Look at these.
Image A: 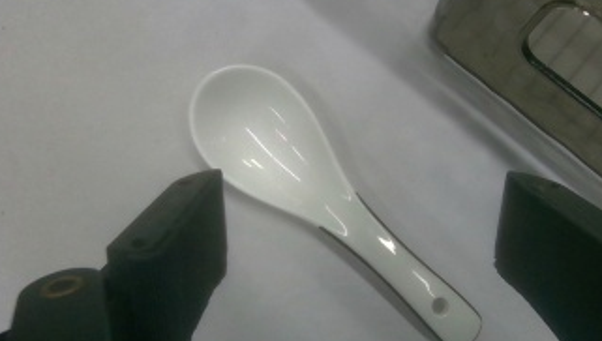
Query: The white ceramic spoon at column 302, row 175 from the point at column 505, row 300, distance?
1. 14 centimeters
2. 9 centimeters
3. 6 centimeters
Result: 2. 9 centimeters
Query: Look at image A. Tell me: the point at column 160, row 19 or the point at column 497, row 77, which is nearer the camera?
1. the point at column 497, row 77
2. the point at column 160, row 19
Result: 1. the point at column 497, row 77
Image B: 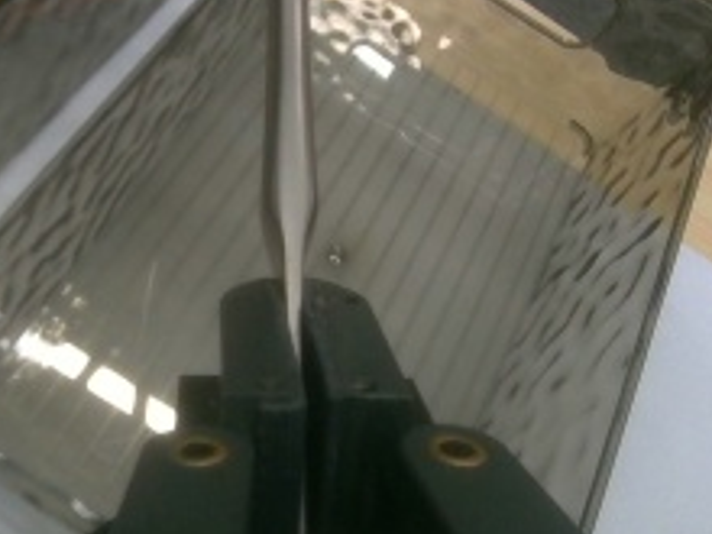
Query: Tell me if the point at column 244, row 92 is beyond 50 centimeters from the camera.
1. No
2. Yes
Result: 1. No
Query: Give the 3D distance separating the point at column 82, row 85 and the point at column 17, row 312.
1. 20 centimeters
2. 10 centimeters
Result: 2. 10 centimeters
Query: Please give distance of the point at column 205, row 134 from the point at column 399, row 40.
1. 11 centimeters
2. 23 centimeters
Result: 1. 11 centimeters
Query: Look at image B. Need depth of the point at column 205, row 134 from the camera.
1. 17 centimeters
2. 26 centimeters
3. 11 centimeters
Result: 2. 26 centimeters
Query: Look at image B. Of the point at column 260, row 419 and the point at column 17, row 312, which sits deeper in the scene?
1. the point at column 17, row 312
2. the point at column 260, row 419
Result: 1. the point at column 17, row 312
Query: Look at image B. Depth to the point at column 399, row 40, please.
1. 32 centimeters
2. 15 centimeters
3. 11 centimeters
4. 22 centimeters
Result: 1. 32 centimeters
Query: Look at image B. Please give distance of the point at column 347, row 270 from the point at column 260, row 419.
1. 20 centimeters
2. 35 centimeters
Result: 1. 20 centimeters
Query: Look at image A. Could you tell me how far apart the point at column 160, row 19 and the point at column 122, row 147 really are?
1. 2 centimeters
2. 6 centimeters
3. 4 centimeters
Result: 2. 6 centimeters
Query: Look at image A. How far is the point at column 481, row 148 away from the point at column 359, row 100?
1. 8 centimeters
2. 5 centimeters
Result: 2. 5 centimeters
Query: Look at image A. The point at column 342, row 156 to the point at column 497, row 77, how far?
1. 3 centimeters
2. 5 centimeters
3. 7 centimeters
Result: 3. 7 centimeters
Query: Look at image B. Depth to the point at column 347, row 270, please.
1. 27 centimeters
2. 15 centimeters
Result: 1. 27 centimeters
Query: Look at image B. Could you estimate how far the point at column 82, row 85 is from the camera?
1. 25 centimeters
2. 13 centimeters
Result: 1. 25 centimeters
